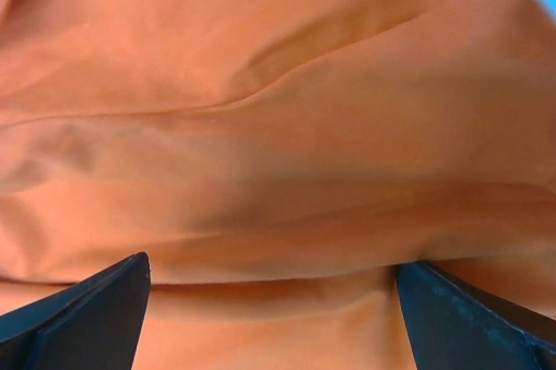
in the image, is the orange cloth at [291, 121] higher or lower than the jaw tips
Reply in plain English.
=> In the image, the orange cloth at [291, 121] appears higher than the jaw tips.
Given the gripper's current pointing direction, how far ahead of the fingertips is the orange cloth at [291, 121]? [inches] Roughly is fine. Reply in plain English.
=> To be level with the orange cloth at [291, 121], the gripper must still advance 1 inch.
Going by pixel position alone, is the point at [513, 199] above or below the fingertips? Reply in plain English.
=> The point at [513, 199] appears above the fingertips in the image.
